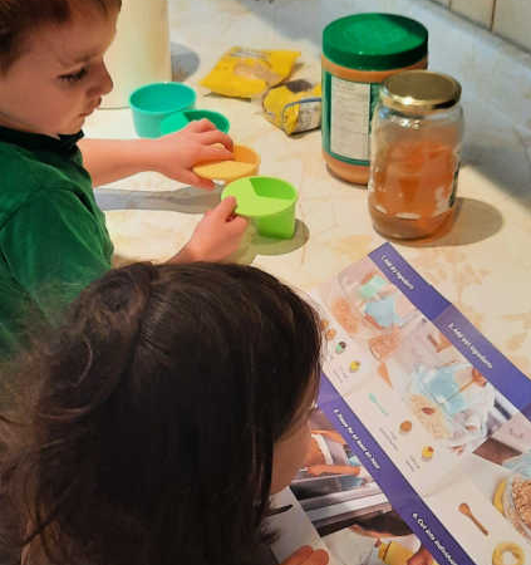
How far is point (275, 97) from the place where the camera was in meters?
1.34

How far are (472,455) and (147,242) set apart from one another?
485mm

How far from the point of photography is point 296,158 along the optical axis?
4.12ft

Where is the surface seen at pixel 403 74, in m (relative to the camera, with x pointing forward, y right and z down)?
(1.04, 0.16, -0.24)

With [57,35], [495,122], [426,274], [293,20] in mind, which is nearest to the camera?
[57,35]

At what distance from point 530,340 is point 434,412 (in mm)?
164

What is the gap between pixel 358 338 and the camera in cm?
94

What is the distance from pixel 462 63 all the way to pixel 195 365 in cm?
94

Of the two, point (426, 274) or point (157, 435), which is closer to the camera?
point (157, 435)

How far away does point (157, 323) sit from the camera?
627 millimetres

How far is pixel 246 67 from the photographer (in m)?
1.44

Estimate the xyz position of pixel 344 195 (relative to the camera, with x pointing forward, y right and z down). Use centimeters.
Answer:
(118, 10, -11)

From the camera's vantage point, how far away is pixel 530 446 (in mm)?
807

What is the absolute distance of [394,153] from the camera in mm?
1063

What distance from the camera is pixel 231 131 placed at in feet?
4.33

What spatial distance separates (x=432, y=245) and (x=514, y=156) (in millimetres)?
237

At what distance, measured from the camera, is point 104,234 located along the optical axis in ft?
3.18

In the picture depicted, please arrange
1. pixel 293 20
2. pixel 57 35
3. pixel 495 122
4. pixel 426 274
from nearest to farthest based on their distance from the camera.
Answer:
pixel 57 35 → pixel 426 274 → pixel 495 122 → pixel 293 20

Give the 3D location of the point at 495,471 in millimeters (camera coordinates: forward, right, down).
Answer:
(792, 199, 164)

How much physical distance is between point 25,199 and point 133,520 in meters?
0.35

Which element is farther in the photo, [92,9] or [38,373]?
[92,9]

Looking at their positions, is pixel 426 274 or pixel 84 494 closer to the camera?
pixel 84 494

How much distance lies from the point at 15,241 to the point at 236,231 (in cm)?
24
